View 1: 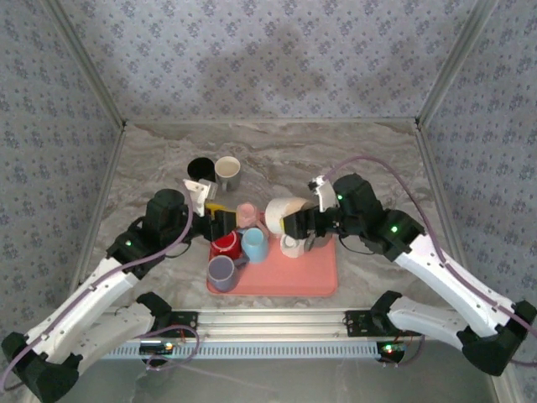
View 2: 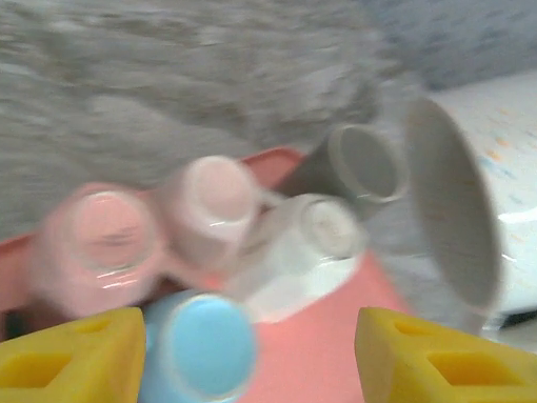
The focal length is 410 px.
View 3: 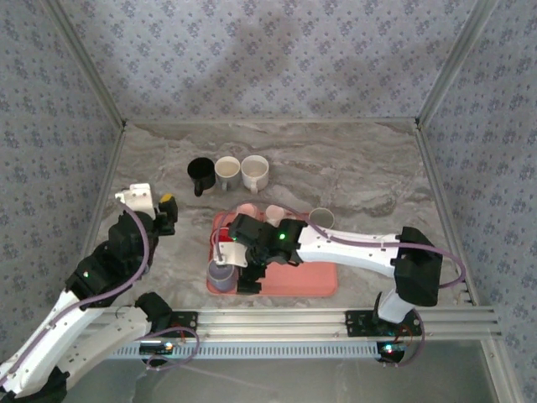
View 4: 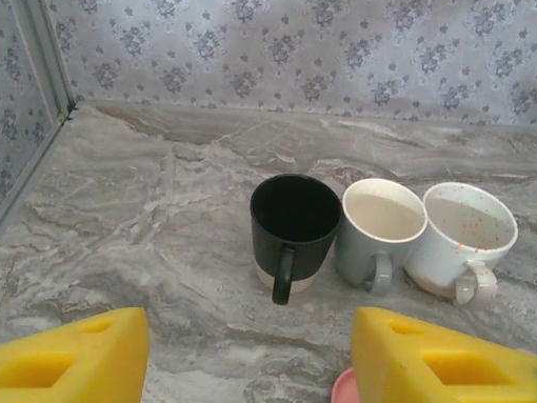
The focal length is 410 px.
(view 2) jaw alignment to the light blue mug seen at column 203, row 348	left by 2.4 cm, down by 10.6 cm
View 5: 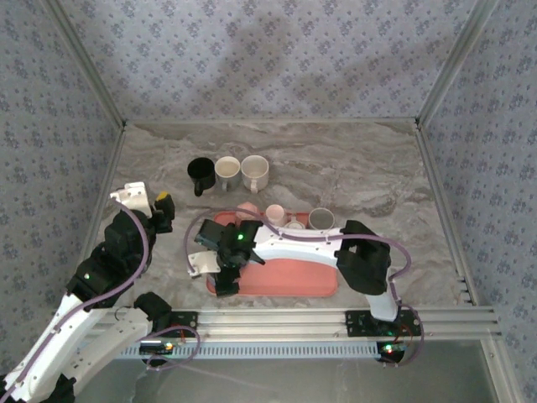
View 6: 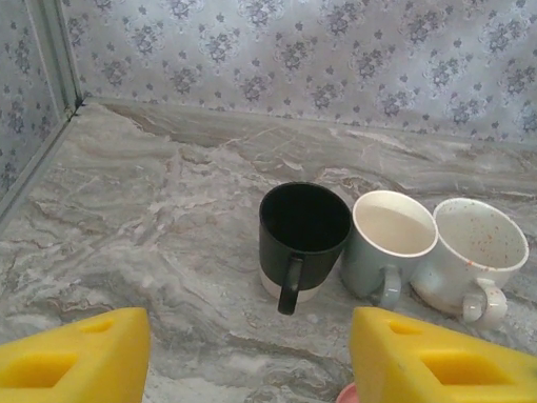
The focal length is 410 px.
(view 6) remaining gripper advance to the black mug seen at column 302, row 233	29.8 cm
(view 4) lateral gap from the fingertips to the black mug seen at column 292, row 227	right by 4.8 cm
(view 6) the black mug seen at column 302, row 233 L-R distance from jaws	right by 5.7 cm
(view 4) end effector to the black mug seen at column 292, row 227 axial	30.7 cm
